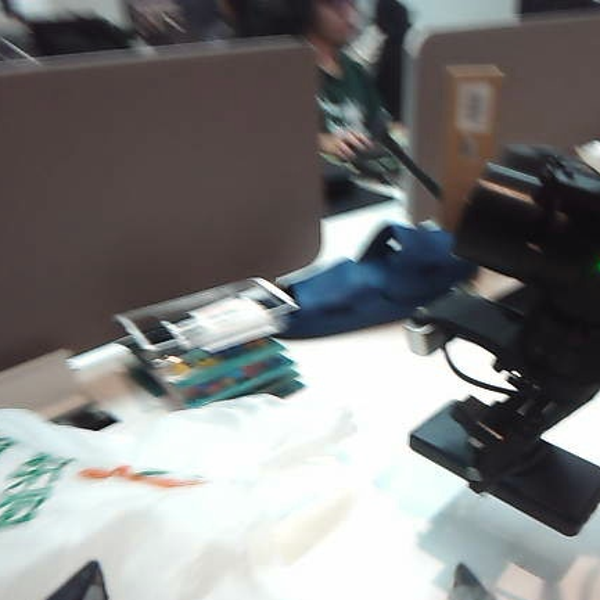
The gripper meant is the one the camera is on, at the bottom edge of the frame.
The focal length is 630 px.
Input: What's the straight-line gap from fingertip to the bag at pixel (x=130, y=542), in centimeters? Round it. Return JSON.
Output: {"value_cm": 21}
